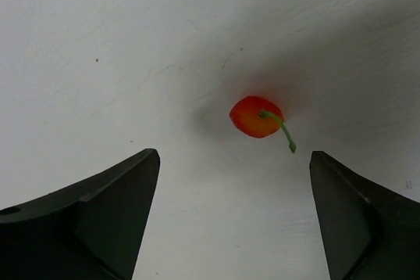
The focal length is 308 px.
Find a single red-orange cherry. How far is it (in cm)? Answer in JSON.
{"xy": [253, 117], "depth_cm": 14.6}
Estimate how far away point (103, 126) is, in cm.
20.6
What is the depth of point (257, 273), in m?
0.280
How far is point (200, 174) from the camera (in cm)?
20.9
